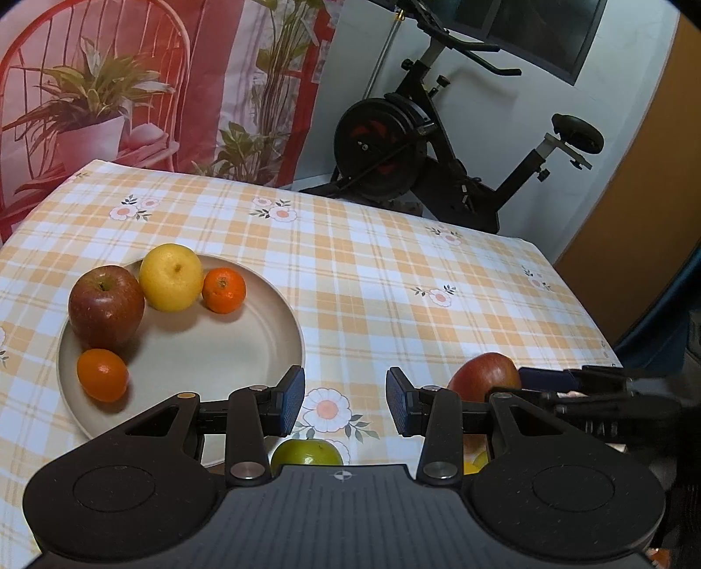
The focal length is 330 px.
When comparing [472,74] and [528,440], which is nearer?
[528,440]

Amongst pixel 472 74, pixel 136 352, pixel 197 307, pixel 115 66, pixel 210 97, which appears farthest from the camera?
pixel 472 74

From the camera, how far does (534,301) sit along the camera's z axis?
449 millimetres

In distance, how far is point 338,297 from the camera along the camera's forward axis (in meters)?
0.34

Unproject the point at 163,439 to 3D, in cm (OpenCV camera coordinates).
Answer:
(-4.4, 3.5, 6.5)

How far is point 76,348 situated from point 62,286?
0.10m

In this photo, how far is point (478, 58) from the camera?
104.0 centimetres

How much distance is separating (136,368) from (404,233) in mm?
393

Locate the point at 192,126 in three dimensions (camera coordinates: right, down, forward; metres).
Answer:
(-0.337, -0.382, 0.608)

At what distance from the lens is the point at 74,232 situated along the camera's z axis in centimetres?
28.6

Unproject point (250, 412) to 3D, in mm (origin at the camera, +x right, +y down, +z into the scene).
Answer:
(-26, 33, 86)

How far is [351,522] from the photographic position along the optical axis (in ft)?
0.15

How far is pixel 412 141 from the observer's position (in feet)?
3.91

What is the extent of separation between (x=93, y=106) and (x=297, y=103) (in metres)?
0.62

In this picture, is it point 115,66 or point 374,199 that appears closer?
point 115,66

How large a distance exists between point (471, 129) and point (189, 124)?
4.007 ft

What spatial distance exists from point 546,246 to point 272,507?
5.170ft

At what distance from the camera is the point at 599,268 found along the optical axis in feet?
2.28

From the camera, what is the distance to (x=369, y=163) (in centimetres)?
137.7

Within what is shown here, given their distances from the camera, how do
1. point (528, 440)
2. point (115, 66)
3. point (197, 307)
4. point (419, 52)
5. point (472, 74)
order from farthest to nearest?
point (419, 52), point (472, 74), point (115, 66), point (197, 307), point (528, 440)

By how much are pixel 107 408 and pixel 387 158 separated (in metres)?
1.36

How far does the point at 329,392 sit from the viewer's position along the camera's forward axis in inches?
10.10
